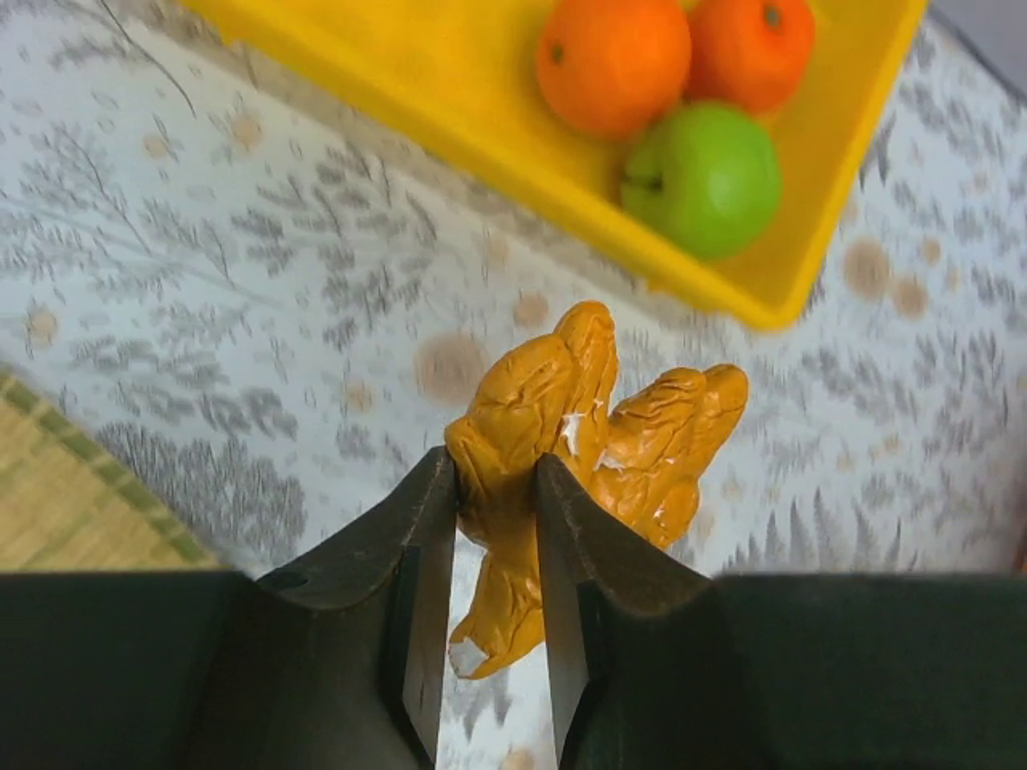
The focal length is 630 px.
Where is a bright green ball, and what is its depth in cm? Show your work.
Location: (703, 177)
Edges: (645, 136), (771, 221)
Size in pixels = √((771 − 645)² + (221 − 136)²) = 152 px
True size ≈ 7.7 cm
Distance = focal length × true size ÷ size in pixels = 630 × 7.7 ÷ 152 = 31.9 cm
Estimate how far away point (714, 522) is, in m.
0.380
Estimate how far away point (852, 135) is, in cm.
33.6
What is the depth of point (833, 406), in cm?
40.5
